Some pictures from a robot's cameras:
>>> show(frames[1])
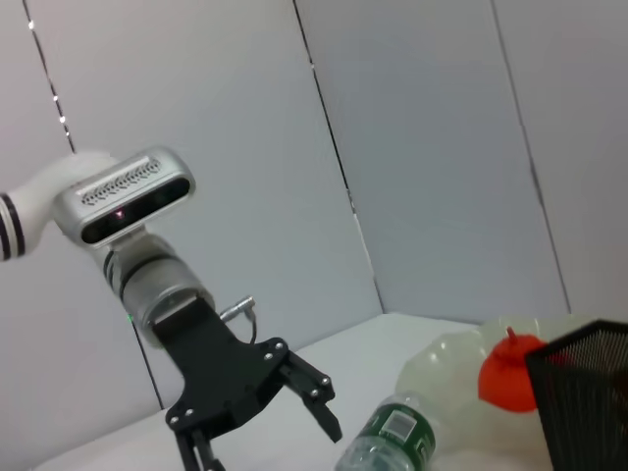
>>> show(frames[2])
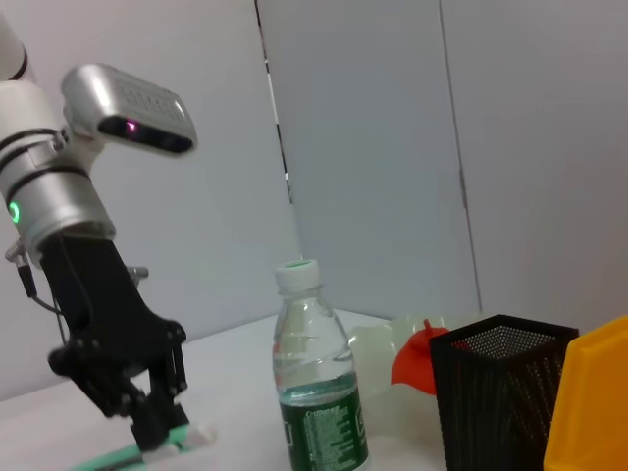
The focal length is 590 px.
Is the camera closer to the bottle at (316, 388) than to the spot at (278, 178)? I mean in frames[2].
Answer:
yes
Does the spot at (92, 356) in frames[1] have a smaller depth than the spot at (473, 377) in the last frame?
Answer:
no
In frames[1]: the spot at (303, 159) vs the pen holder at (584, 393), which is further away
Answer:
spot at (303, 159)
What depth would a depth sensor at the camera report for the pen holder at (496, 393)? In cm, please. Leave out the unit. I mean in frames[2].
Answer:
37.3
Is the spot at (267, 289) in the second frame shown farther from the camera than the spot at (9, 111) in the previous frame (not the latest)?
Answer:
yes
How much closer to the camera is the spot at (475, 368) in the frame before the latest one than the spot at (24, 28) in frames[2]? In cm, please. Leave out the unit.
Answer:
21.6
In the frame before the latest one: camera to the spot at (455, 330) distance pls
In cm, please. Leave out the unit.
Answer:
84.8
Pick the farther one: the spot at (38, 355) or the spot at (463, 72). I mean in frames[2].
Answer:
spot at (38, 355)
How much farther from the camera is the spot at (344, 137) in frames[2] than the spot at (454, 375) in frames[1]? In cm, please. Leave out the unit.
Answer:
26.5
